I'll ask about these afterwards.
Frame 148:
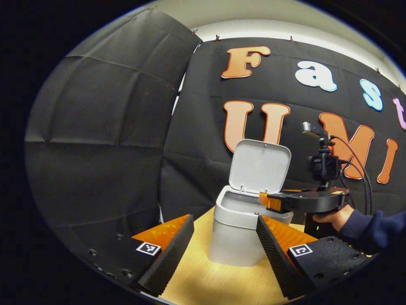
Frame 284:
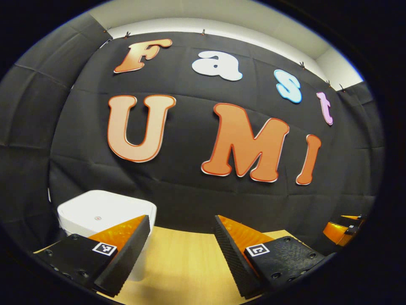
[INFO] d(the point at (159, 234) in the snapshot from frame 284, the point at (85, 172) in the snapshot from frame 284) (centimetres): 52.6
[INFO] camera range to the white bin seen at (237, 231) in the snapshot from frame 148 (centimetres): 30.8
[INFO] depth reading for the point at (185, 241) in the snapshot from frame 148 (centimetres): 10.5
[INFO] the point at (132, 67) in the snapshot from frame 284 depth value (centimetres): 51.6
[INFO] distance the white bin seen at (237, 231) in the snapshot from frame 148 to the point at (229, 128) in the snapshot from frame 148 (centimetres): 56.4
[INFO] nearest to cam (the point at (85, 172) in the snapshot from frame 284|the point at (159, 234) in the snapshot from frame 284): point at (85, 172) in the snapshot from frame 284
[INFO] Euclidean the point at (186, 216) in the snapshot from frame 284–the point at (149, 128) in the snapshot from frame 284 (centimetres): 46.7
